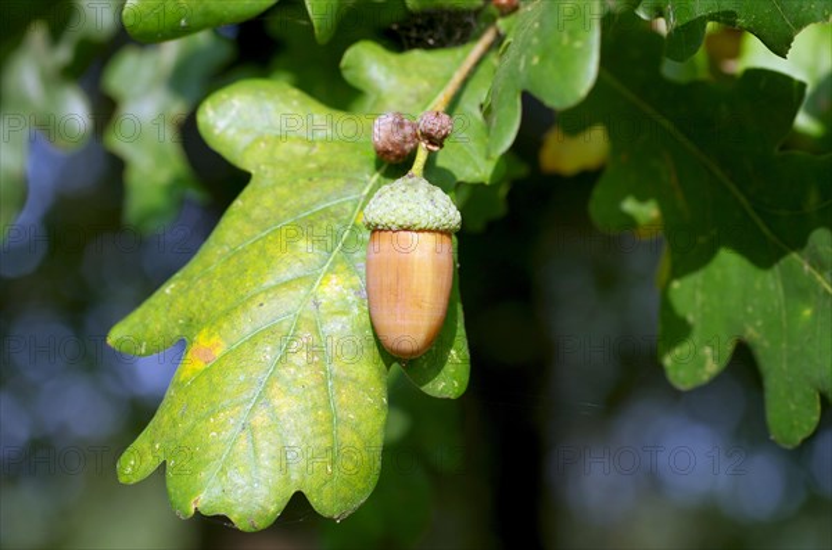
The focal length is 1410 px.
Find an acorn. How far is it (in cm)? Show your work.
Position in the image: (409, 263)
Endpoints: (405, 358), (412, 175)
Span in the image = √((412 - 405)² + (358 - 175)²) = 183 px
Actual span ≈ 3.0 cm
Depth = focal length · actual span / span in the image = 1410 · 3.0 / 183 = 23.1 cm
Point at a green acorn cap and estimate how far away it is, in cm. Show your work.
Position in the image: (412, 208)
Endpoints: (368, 205), (458, 211)
Span in the image = √((458 - 368)² + (211 - 205)²) = 90 px
Actual span ≈ 1.5 cm
Depth = focal length · actual span / span in the image = 1410 · 1.5 / 90 = 23.5 cm
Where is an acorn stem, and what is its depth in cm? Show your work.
Position in the image: (463, 69)
Endpoints: (434, 110), (495, 25)
Span in the image = √((495 - 434)² + (110 - 25)²) = 105 px
Actual span ≈ 2.0 cm
Depth = focal length · actual span / span in the image = 1410 · 2.0 / 105 = 26.9 cm
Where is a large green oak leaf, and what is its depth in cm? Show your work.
Position in the image: (279, 322)
Endpoints: (254, 529), (304, 97)
Span in the image = √((304 - 254)² + (529 - 97)²) = 435 px
Actual span ≈ 7.5 cm
Depth = focal length · actual span / span in the image = 1410 · 7.5 / 435 = 24.3 cm
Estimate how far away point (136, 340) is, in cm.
26.1
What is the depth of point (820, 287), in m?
0.29
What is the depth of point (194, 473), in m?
0.23
